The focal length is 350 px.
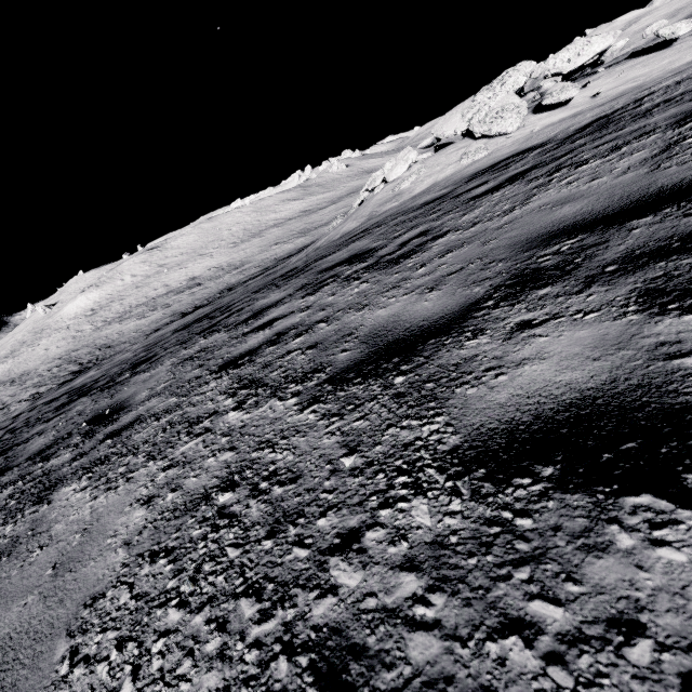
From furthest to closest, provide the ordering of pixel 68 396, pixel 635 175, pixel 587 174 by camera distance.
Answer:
pixel 68 396, pixel 587 174, pixel 635 175

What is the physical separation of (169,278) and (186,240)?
2065 cm

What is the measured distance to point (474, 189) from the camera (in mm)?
5547

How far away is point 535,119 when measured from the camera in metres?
9.13

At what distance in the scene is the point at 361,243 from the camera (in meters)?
6.54

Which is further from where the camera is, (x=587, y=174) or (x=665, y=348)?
(x=587, y=174)

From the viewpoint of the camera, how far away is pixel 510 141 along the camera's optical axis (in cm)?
865

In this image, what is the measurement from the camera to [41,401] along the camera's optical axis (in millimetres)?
17062

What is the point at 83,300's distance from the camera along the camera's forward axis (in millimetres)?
63312

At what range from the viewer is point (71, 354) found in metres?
38.4

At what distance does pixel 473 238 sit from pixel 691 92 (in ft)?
12.6

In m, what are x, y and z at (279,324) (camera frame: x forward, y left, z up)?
(4.20, 0.81, 0.26)

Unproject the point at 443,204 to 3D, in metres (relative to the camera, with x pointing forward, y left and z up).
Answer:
(5.72, -1.62, 2.33)

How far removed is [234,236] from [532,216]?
67.0m

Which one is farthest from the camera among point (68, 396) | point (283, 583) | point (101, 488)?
point (68, 396)

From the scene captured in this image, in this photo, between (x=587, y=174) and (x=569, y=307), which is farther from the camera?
(x=587, y=174)

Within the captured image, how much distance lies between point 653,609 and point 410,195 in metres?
10.5

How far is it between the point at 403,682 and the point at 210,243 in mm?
71470

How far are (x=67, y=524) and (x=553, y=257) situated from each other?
3.34 meters

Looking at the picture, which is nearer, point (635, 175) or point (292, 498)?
point (292, 498)

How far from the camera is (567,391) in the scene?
1112 mm

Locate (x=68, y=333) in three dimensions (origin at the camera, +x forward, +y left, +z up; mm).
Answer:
(52750, 42282, 1896)

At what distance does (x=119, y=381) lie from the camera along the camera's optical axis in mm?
7191
